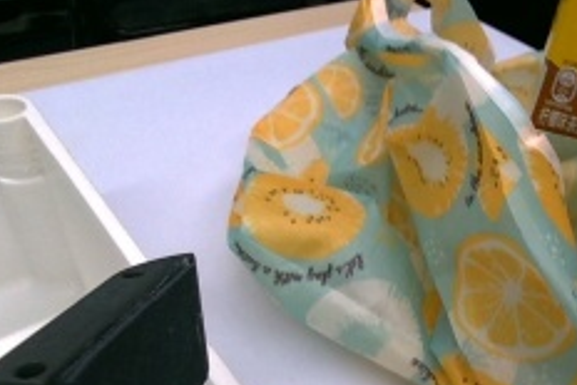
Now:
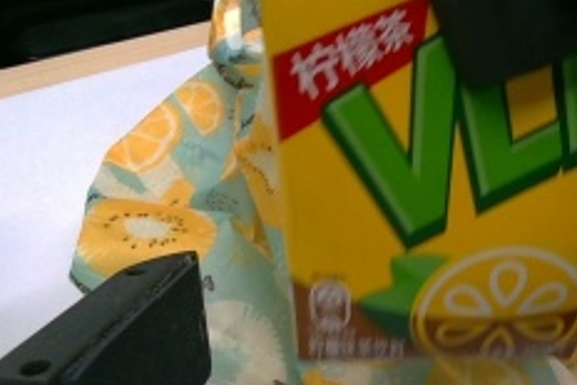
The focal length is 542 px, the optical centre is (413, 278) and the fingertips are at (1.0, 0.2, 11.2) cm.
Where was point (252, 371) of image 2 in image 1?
[393, 347]
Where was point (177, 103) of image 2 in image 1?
[319, 84]
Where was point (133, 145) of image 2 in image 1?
[277, 122]
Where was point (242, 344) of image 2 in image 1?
[385, 321]
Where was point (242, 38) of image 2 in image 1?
[391, 25]
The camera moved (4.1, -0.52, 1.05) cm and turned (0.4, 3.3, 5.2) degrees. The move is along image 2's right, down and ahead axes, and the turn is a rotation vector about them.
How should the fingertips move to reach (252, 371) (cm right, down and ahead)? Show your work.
Match in image 1: (393, 347)
Lens distortion: small
Corrected for the turn = (393, 347) rotated by (-0.4, -3.3, -5.2) degrees = (368, 354)
Parallax in x = 368 - 252 = 116 px
Pixels from centre = 368 - 413 = -45 px
Depth = (focal length · move right - pixels from centre · move ahead) / parallax = (542 · 4.1 - (-45) · 1.05) / 116 = (2222.2 - (-47.25)) / 116 = 2269.45 / 116 = 19.6 cm
Right of the camera = (x - centre x) · depth / focal length = (252 - 413) · 19.6 / 542 = -5.8 cm
Down from the camera = (y - centre y) · depth / focal length = (371 - 278) · 19.6 / 542 = 3.4 cm
Offset = (right, down, depth) - fingertips = (-5.8, 3.4, 19.6) - (1.0, 0.2, 11.2) = (-6.8, 3.2, 8.4) cm
Is that point where the fingertips would close? no
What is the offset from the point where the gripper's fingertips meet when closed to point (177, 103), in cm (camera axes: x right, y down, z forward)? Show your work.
Match in image 1: (319, 84)
Lens distortion: small
Corrected for the turn = (319, 84) rotated by (-0.4, -3.3, -5.2) degrees = (269, 97)
Parallax in x = 269 - 177 = 92 px
Pixels from centre = 269 - 413 = -144 px
Depth = (focal length · move right - pixels from centre · move ahead) / parallax = (542 · 4.1 - (-144) · 1.05) / 92 = (2222.2 - (-151.2)) / 92 = 2373.4 / 92 = 25.8 cm
Right of the camera = (x - centre x) · depth / focal length = (177 - 413) · 25.8 / 542 = -11.2 cm
Down from the camera = (y - centre y) · depth / focal length = (103 - 278) · 25.8 / 542 = -8.3 cm
Offset = (right, down, depth) - fingertips = (-11.2, -8.3, 25.8) - (1.0, 0.2, 11.2) = (-12.2, -8.5, 14.6) cm
Is that point where the fingertips would close? no
